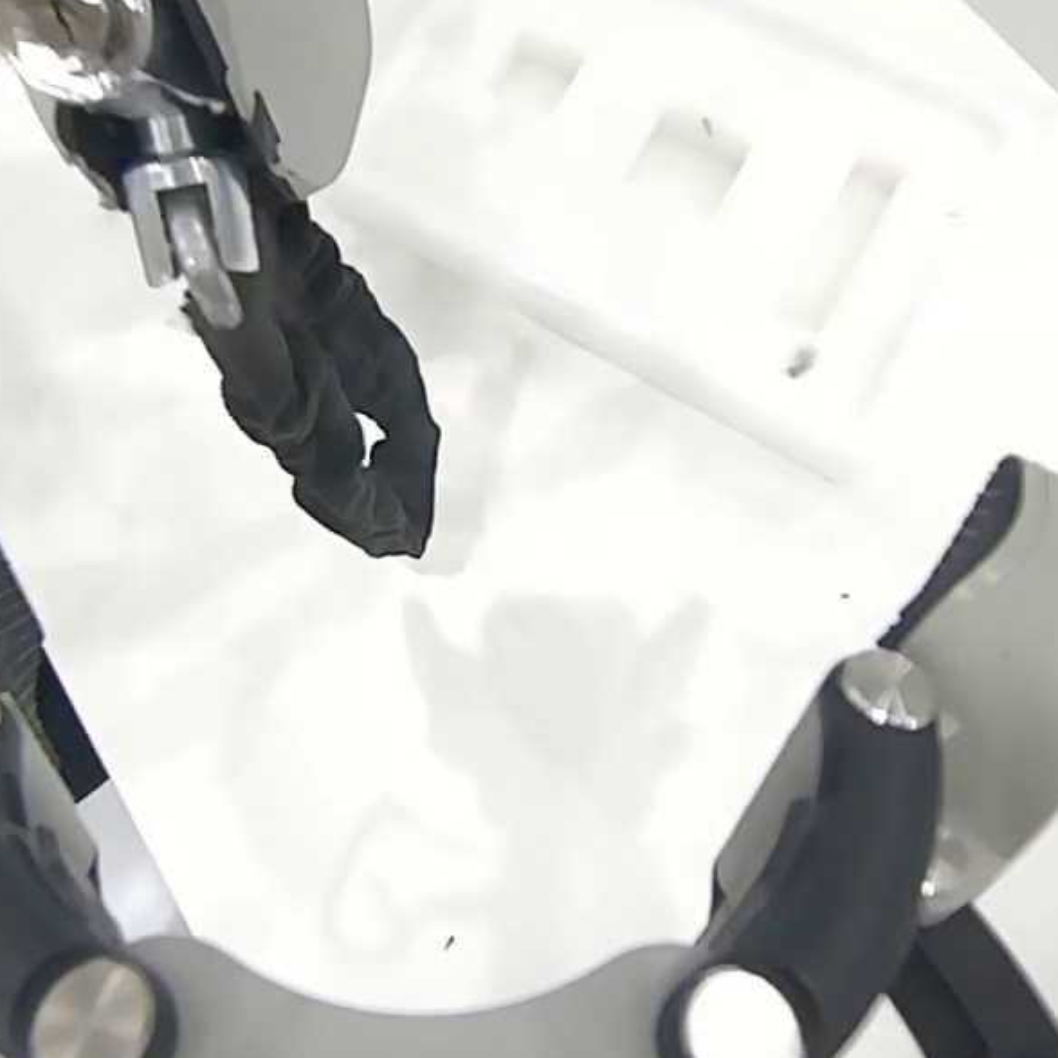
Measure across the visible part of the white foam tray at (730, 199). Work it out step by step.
Actual size ≈ 29.2 cm
Edge pixels: (414, 29), (927, 292)
Size in the image = sqrt((927 - 414)^2 + (292 - 29)^2) = 576 px
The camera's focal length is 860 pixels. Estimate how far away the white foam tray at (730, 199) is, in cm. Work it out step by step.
Distance = focal length * actual size / size in the image = 860 * 29.2 / 576 = 43.6 cm
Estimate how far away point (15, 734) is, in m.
0.087
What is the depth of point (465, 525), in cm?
42.9
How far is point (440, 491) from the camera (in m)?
0.434
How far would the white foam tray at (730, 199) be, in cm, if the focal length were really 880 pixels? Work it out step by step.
Distance = focal length * actual size / size in the image = 880 * 29.2 / 576 = 44.6 cm
